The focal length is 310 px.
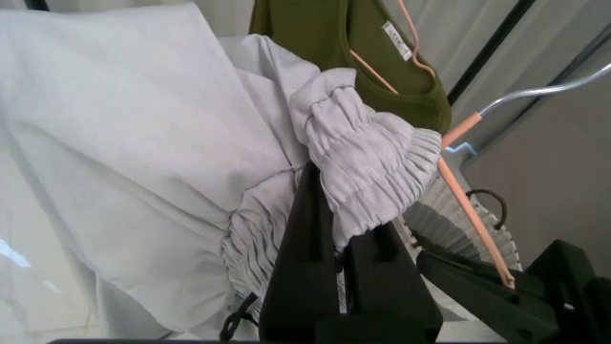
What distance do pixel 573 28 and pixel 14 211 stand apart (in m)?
2.186

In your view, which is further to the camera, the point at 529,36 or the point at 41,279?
the point at 529,36

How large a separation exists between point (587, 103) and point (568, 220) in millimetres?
491

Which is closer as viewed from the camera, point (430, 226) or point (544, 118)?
point (430, 226)

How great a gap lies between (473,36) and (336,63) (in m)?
1.000

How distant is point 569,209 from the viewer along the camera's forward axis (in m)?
1.314

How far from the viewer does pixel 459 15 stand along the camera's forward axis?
1.130m

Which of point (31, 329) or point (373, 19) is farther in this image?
point (31, 329)

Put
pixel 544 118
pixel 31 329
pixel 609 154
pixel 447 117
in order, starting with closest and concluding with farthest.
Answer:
pixel 447 117 < pixel 31 329 < pixel 609 154 < pixel 544 118

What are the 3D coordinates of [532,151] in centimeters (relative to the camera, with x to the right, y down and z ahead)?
(108.2, -10.6, 145.3)

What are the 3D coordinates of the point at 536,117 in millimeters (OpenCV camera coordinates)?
(1089, -266, 1437)

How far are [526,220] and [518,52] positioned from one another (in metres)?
0.775

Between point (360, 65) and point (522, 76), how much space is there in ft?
4.383

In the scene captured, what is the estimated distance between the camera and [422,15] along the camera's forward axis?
1.107 meters

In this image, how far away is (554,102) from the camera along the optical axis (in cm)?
136.6

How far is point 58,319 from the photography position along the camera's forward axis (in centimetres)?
95.1

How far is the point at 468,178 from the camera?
5.817ft

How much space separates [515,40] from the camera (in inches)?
49.60

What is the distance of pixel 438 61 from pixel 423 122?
0.985 meters

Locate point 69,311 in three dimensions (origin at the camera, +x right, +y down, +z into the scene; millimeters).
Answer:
(-742, 434, 970)

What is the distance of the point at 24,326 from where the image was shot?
36.39 inches

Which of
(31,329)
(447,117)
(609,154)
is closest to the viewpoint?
(447,117)

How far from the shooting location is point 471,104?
156.6 cm
